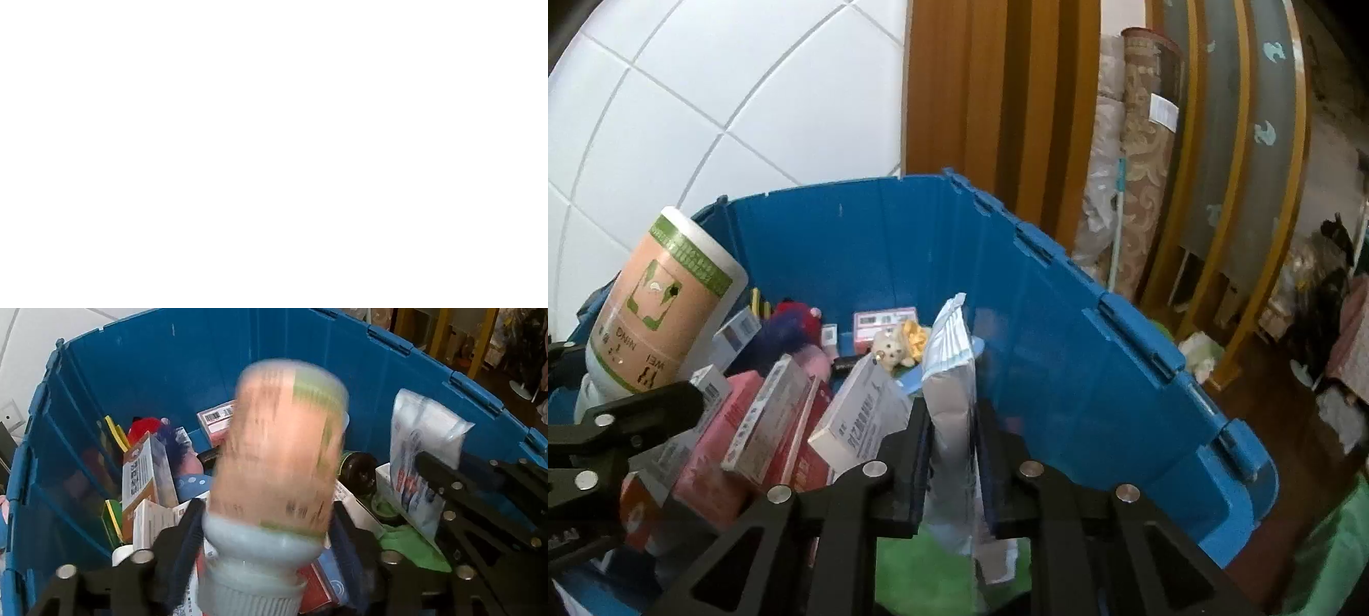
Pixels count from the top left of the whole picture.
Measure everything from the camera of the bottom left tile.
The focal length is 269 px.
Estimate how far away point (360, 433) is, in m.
0.355
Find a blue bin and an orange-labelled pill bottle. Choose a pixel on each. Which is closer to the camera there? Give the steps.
Blue bin: pixel (161, 360), depth ≈ 47.6 cm
Orange-labelled pill bottle: pixel (283, 456), depth ≈ 8.7 cm
Depths: 8.7 < 47.6
Answer: orange-labelled pill bottle
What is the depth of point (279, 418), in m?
0.090
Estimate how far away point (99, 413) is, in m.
0.448
